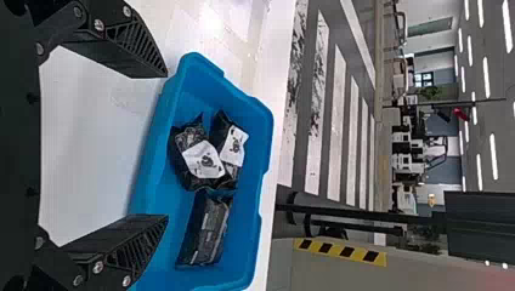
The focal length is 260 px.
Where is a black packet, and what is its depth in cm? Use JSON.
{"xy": [203, 243], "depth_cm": 41.1}
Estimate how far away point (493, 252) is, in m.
1.29
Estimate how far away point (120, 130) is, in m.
0.34
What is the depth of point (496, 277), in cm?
175.2
